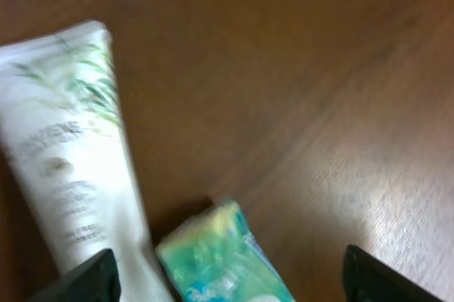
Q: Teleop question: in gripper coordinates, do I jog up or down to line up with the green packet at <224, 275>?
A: down
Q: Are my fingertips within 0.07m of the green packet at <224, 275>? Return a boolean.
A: true
